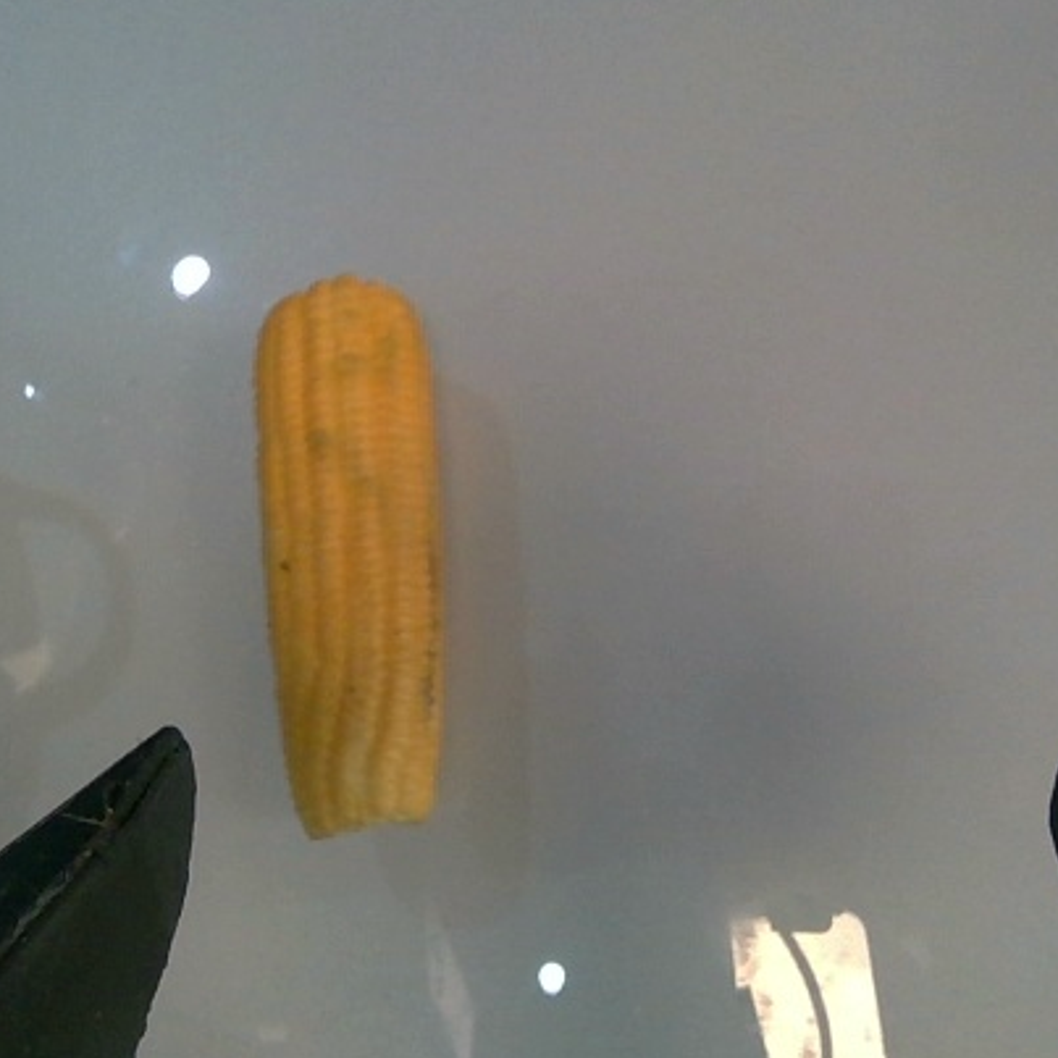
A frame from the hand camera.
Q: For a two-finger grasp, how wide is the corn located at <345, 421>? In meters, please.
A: 0.047 m.
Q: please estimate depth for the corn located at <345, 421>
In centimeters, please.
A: 27.5 cm.
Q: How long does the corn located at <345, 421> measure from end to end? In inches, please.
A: 5.8 in.
